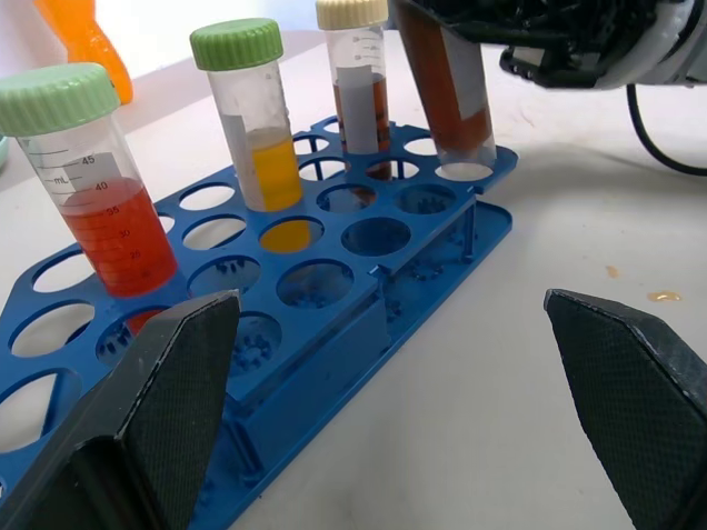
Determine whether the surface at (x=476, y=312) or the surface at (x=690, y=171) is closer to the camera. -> the surface at (x=476, y=312)
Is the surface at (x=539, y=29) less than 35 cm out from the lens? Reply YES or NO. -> YES
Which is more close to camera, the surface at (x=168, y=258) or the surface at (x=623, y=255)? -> the surface at (x=168, y=258)
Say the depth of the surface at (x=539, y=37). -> 18.1 cm
